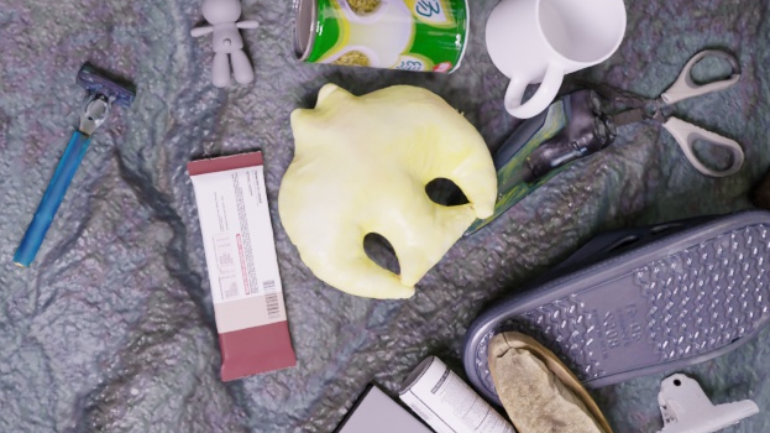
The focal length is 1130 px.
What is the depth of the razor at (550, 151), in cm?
86.6
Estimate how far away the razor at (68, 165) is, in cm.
77.8
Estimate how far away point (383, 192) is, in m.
0.790
